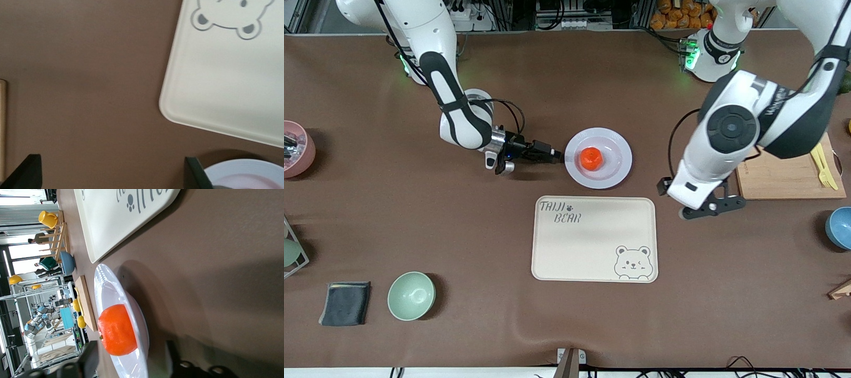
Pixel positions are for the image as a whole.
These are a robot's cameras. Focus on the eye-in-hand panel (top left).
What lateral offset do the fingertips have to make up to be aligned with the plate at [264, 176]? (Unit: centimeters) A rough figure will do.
23 centimeters to the right.
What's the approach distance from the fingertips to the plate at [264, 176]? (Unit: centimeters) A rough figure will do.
21 centimeters.
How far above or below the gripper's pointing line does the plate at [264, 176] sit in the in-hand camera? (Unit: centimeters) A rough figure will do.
12 centimeters down.
